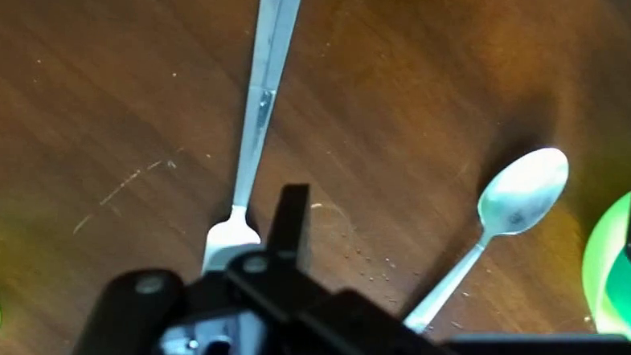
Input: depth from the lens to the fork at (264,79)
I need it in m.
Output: about 0.292 meters
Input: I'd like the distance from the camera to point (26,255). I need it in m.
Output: about 0.324 meters
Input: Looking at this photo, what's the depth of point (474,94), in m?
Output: about 0.293 meters
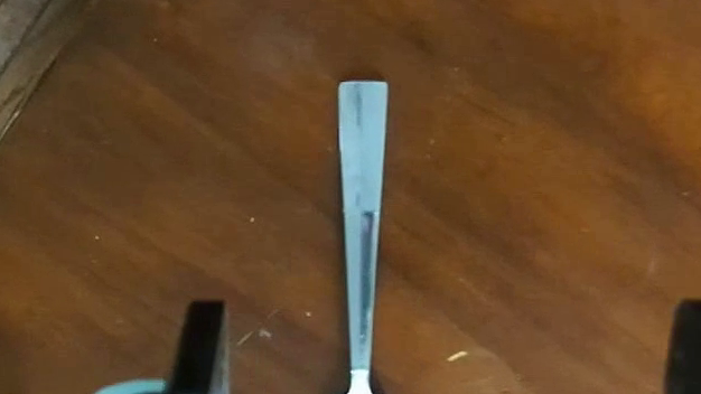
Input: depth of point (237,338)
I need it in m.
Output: about 0.323 meters
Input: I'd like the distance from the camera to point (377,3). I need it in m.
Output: about 0.324 meters
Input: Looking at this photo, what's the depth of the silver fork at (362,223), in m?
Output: about 0.320 meters
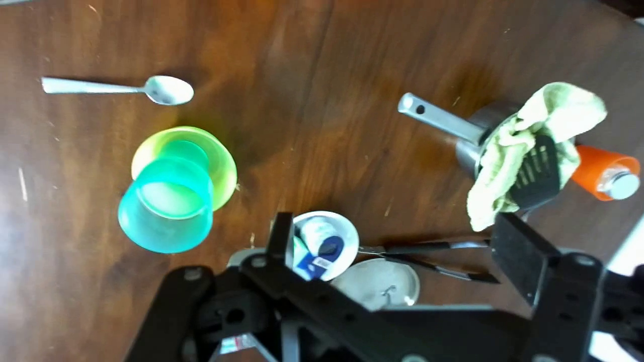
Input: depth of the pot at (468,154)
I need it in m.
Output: about 0.551 meters
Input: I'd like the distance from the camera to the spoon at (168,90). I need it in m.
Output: about 0.450 meters
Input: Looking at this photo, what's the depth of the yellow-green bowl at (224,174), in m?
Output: about 0.467 meters
